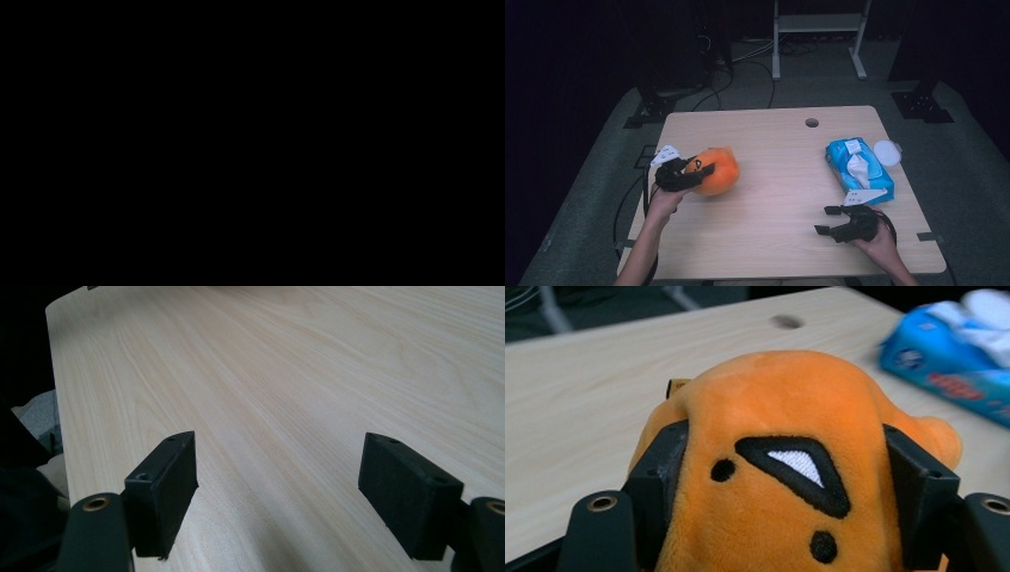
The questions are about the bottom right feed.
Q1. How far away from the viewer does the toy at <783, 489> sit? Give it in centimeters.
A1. 7.8 cm

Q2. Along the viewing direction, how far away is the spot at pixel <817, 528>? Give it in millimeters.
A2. 76 mm

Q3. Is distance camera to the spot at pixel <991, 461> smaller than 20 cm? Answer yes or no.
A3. No

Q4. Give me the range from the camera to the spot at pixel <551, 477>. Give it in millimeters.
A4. 242 mm

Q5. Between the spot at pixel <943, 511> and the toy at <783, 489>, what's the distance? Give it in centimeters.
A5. 3.7 cm

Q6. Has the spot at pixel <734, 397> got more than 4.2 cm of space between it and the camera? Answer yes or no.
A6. Yes

